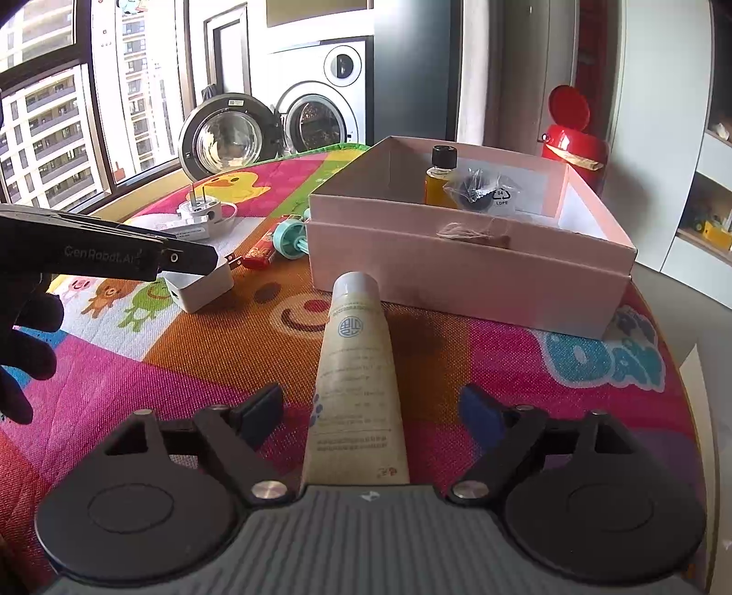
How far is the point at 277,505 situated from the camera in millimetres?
52

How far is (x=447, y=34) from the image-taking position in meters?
0.871

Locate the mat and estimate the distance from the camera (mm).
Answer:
(229, 357), 183 mm

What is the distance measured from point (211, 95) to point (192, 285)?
2064mm

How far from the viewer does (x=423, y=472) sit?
131 mm

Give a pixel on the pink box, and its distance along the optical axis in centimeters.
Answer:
[471,270], 18.7 centimeters

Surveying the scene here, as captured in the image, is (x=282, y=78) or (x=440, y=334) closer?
(x=440, y=334)

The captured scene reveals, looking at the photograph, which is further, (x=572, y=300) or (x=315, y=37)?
(x=315, y=37)

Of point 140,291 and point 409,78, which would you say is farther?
point 409,78

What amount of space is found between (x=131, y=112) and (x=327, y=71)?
1.443 m

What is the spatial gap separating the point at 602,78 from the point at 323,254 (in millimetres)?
1725

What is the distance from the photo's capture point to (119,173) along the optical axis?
1601mm

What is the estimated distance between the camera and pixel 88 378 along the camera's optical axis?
0.162 meters

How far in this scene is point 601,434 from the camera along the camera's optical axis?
72 mm

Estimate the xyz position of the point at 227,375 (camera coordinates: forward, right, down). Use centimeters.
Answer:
(17.3, -7.9, 3.7)

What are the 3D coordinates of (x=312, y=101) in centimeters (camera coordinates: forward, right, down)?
(131.1, -26.6, -92.5)

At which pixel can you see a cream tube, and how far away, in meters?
(357,389), 0.126 meters

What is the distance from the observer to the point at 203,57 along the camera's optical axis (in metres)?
1.487

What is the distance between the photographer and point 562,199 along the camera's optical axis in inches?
12.05

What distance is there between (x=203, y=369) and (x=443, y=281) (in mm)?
148
